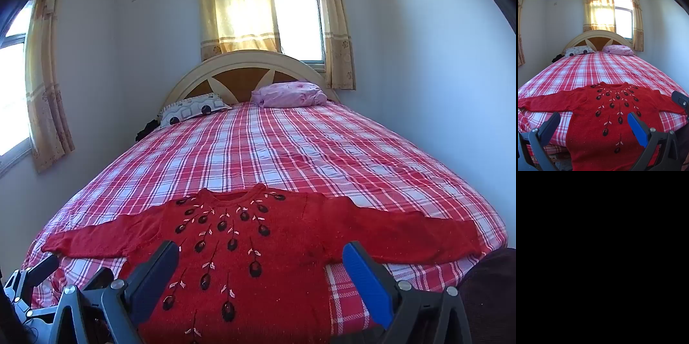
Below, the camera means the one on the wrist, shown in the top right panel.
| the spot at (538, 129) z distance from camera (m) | 0.053 |
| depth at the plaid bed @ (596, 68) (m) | 0.708 |
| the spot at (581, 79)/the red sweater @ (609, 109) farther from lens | spot at (581, 79) |
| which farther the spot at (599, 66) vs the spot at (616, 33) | spot at (616, 33) |
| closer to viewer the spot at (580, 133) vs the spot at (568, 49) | spot at (580, 133) |
